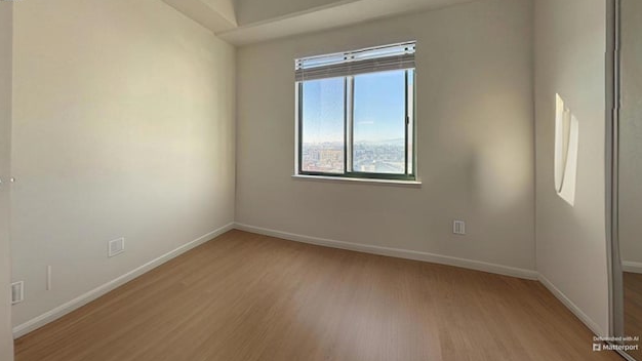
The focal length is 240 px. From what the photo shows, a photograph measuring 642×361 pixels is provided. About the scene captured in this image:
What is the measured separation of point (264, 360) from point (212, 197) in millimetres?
2341

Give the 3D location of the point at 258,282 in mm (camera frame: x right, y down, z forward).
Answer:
(-566, 933, 2251)

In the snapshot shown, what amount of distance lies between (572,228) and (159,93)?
12.3 ft

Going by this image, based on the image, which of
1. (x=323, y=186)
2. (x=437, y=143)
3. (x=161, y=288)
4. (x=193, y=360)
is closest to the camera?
(x=193, y=360)

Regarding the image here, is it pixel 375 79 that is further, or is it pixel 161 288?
pixel 375 79

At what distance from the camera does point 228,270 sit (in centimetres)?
247

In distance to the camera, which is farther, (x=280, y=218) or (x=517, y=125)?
(x=280, y=218)

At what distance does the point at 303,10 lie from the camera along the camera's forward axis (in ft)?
8.58

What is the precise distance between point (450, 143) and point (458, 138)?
3.3 inches

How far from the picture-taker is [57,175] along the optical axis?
5.77ft

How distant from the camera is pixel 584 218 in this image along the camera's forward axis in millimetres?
1641

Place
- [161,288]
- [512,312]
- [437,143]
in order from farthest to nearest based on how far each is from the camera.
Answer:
[437,143] → [161,288] → [512,312]

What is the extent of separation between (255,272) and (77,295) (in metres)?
1.32

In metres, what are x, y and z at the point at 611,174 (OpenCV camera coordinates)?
(1.72, -0.03, 1.42)

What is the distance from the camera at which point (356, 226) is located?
9.60ft

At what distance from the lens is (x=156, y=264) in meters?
2.52

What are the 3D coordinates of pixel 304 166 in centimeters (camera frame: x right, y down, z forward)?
(-23, -19, 334)

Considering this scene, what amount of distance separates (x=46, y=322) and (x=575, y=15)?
4227 millimetres

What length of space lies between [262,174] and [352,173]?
129 centimetres

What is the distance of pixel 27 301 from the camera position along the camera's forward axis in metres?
1.61

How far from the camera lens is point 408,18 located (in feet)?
8.52

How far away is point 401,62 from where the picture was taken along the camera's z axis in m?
2.67

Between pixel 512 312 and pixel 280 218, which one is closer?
pixel 512 312
